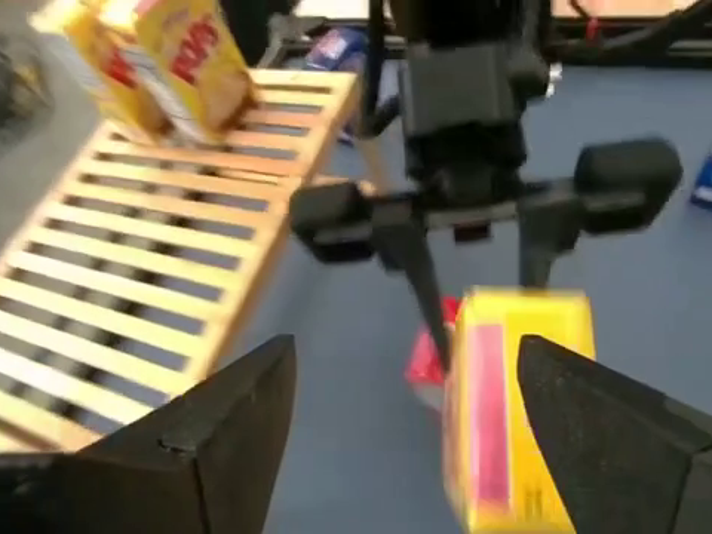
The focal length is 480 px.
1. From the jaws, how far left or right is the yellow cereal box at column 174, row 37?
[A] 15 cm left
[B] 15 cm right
[A] 15 cm left
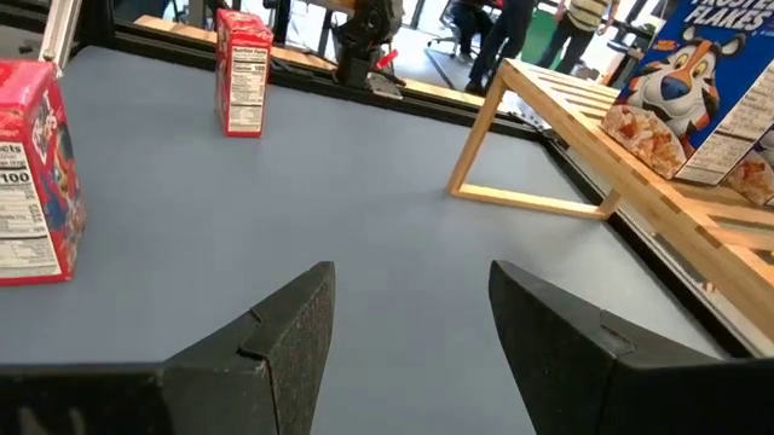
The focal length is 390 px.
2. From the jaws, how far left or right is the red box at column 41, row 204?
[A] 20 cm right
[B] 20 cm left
[B] 20 cm left
